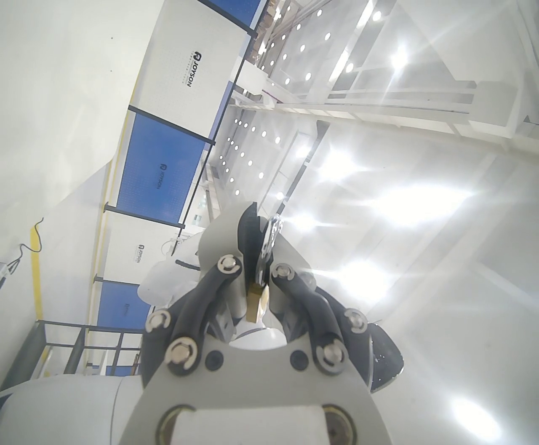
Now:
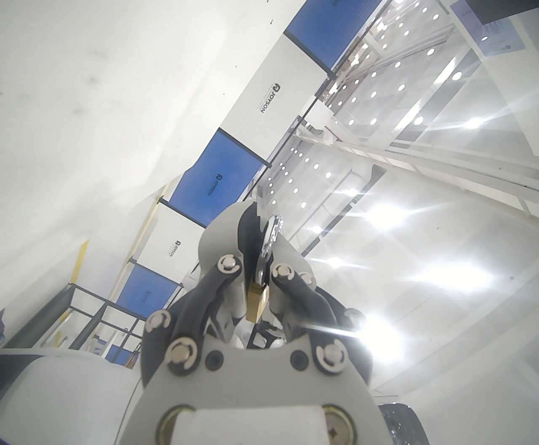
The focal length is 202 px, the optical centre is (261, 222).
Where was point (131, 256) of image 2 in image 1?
[95, 274]
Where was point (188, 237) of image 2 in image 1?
[151, 238]
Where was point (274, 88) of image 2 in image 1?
[195, 57]
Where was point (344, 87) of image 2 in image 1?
[272, 44]
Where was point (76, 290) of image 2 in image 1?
[47, 325]
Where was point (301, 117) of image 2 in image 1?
[233, 83]
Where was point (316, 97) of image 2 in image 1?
[244, 60]
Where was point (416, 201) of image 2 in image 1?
[361, 146]
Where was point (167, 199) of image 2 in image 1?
[114, 204]
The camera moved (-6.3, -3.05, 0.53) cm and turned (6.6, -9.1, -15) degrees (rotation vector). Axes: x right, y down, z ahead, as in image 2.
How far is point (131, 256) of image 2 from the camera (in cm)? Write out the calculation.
In image 1: (95, 274)
Lens distortion: too large to triangulate
Depth by eye: about 398.3 cm
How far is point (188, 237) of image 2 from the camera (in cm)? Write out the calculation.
In image 1: (151, 238)
Lens distortion: small
With the camera's turn undone = (151, 238) rotated by (-6.6, 9.1, 15) degrees = (185, 236)
Parallax in x = 185 - 188 = -3 px, too small to triangulate
Depth by eye: about 363.5 cm
